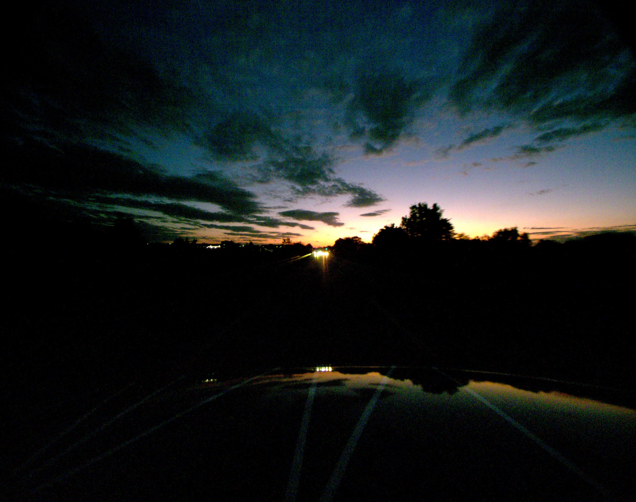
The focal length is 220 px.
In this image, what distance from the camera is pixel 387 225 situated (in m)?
68.3

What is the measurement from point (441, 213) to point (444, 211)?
6.32ft

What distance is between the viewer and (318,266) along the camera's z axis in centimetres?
2443

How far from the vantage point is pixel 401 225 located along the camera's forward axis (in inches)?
2045

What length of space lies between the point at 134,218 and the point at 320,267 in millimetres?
45993

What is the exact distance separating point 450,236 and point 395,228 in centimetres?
2417

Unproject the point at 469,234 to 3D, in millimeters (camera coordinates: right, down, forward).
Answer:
(22211, -2730, 32976)

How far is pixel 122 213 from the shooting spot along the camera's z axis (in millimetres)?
45892

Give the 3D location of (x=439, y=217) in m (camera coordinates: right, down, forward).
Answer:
(21.81, -6.58, 40.51)

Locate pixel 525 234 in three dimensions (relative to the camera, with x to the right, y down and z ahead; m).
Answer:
(70.80, -6.35, 76.59)

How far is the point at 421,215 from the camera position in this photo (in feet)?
149

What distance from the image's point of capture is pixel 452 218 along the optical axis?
43.1m

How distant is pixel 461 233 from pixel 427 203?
13.0m

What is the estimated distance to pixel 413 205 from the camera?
1781 inches

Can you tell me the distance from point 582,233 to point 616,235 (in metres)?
13.5

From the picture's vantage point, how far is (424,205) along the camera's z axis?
144 ft

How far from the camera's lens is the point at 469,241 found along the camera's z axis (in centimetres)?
3300
